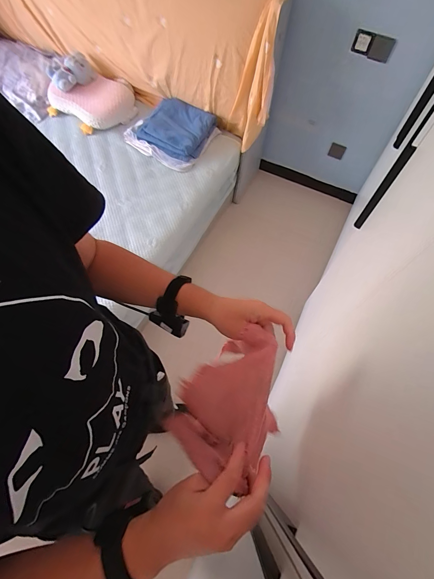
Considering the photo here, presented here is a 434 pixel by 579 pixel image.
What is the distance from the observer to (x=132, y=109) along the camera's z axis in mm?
1696

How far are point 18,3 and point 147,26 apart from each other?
32.52 inches

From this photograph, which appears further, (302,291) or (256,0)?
(302,291)

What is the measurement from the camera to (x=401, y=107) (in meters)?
1.43

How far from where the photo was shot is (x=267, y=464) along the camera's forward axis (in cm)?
34.1

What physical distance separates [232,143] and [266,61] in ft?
1.41

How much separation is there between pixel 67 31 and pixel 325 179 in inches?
66.83

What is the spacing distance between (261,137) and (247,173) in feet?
0.80

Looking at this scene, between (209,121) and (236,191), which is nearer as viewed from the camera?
(209,121)

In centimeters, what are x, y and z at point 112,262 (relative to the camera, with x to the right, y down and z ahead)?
(-18.6, -4.7, 52.7)

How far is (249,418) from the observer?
389 mm

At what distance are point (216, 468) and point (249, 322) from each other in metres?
0.20

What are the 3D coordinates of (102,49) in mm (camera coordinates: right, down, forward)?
(-613, -1286, 1584)

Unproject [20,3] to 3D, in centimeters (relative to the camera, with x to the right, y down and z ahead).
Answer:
(-106.5, -155.5, 160.4)

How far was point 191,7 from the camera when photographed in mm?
1301

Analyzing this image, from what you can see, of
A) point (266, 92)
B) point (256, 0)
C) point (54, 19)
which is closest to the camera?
point (256, 0)

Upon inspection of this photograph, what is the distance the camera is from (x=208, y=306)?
0.48 meters

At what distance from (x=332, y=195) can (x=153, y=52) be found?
132.2cm

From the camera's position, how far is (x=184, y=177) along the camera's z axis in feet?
5.07

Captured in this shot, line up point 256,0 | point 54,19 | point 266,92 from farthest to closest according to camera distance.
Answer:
point 54,19, point 266,92, point 256,0

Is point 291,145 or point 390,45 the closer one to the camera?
point 390,45

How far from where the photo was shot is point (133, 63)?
5.125 feet

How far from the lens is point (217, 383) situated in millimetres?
448
